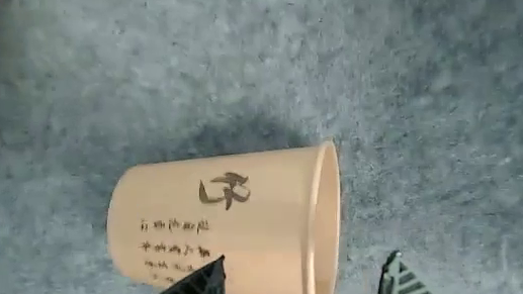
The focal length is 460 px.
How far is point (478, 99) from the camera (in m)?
0.202
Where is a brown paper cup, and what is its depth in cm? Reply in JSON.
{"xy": [262, 209], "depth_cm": 15.9}
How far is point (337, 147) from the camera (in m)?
0.215
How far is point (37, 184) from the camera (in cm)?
24.6
